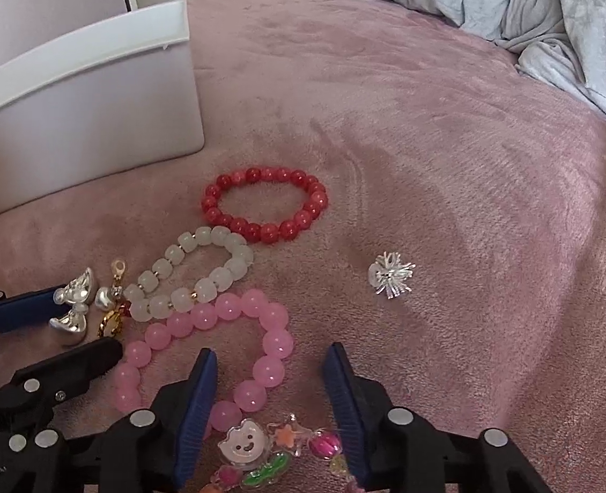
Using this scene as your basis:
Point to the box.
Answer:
(58,112)

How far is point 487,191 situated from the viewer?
18.2 cm

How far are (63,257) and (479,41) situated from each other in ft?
2.547

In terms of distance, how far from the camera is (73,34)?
227 millimetres

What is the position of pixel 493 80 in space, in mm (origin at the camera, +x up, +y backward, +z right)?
(224, -347, 258)

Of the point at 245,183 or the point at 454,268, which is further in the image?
the point at 245,183

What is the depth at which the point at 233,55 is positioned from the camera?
37.0 centimetres

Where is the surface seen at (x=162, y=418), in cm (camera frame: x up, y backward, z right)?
(-4.5, -7.2, -3.6)

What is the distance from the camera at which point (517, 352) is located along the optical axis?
0.396ft

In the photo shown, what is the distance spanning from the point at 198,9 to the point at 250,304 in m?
0.666

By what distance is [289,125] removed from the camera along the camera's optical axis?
243 millimetres

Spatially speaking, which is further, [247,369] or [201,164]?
[201,164]

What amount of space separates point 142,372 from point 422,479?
11.1cm

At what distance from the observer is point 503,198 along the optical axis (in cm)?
17.8

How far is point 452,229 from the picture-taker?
16.1 cm

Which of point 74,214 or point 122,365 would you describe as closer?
point 122,365

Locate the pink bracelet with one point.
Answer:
(205,317)

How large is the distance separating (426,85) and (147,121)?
273 mm

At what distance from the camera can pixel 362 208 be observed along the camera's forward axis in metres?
0.177
